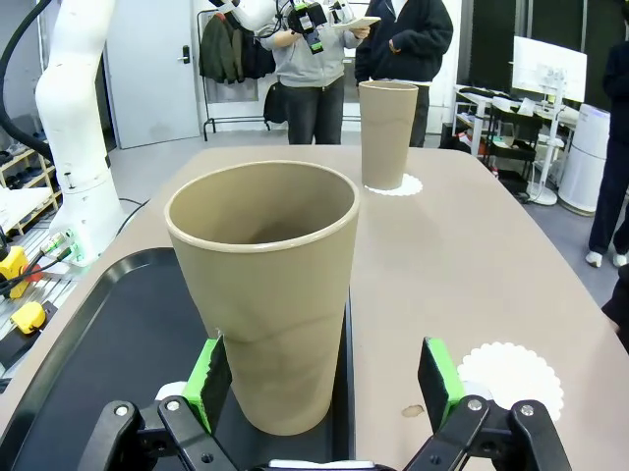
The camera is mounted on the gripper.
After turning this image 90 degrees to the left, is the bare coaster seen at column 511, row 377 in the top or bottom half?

Top.

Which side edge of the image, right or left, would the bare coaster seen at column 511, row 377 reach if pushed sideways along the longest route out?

Left.

